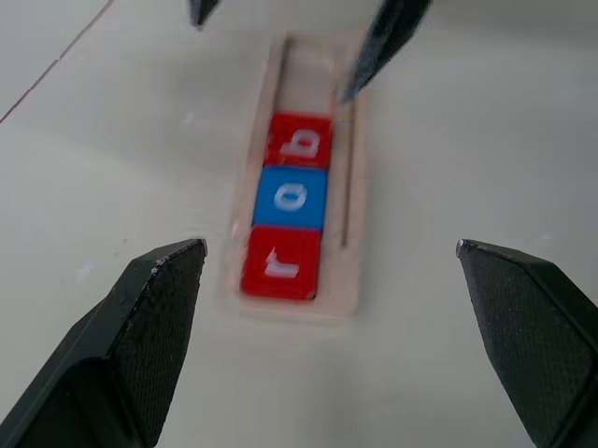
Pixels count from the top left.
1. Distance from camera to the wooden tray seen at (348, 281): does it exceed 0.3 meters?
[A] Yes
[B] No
B
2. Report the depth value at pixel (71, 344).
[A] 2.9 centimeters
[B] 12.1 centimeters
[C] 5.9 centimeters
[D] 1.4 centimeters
C
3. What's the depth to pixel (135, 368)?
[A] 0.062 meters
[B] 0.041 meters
A
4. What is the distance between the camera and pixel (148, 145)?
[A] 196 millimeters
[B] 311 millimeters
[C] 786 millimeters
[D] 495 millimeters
A
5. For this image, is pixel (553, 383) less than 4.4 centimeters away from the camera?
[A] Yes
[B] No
B
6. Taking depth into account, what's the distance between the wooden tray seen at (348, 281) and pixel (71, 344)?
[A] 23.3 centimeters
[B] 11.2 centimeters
B
